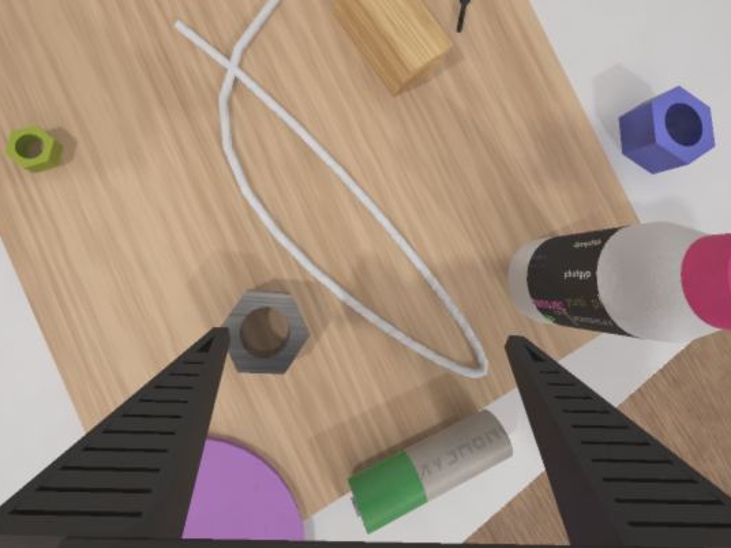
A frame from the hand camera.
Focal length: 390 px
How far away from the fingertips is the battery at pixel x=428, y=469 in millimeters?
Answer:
98 millimeters.
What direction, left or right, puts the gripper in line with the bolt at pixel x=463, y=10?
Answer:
Right.
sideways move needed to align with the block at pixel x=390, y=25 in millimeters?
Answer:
Right by 15 millimeters.
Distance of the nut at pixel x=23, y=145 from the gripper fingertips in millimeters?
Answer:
165 millimeters.
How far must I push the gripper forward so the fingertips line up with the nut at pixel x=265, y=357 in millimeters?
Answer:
34 millimeters.
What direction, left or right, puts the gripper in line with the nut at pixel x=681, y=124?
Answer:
Right.
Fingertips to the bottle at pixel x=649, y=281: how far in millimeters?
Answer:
100 millimeters.
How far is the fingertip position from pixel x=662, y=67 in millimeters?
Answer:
266 millimeters.
